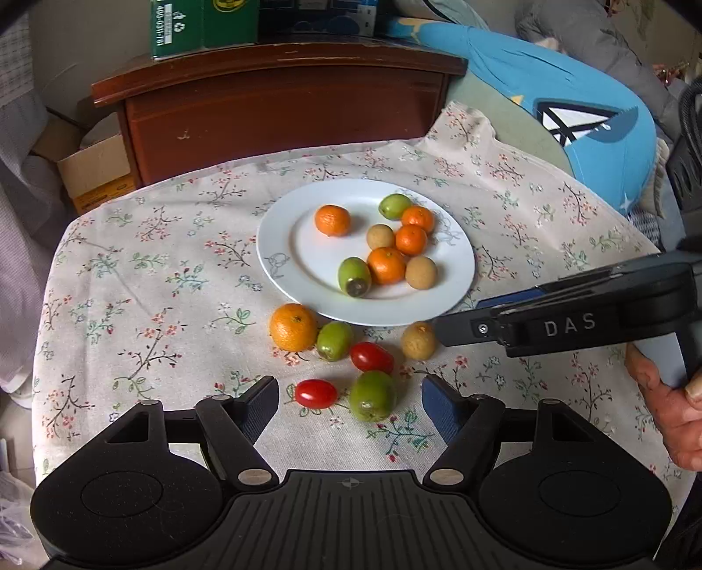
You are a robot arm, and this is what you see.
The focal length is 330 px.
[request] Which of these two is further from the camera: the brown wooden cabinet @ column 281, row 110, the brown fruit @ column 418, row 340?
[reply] brown wooden cabinet
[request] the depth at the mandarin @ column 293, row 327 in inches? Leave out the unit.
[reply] 8.5
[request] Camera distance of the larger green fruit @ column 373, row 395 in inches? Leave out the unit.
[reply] 7.6
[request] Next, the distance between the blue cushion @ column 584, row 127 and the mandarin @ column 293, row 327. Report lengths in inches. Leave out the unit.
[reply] 15.0
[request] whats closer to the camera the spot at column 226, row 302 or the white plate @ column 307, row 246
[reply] spot at column 226, row 302
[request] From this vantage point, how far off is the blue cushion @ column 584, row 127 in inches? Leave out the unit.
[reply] 10.5
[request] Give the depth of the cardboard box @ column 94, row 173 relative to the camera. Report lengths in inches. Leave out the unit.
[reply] 14.2
